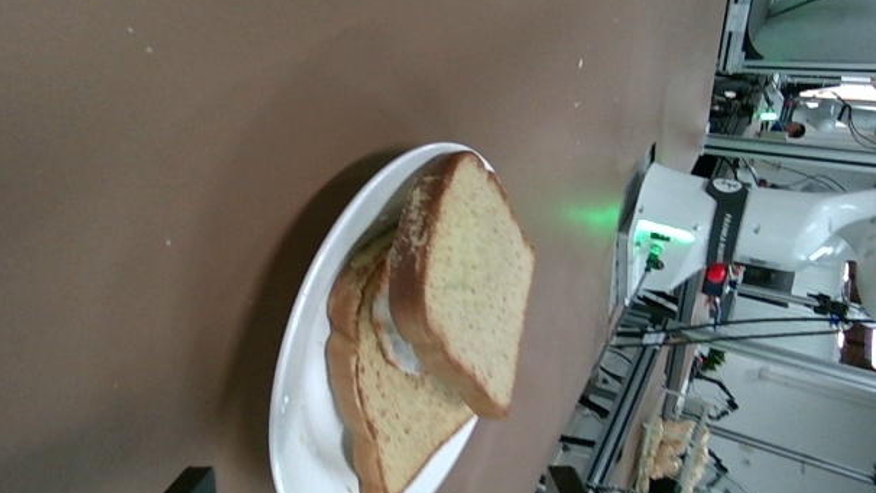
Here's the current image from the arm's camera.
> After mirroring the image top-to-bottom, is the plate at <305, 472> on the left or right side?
left
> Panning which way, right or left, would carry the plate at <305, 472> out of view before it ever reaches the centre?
right
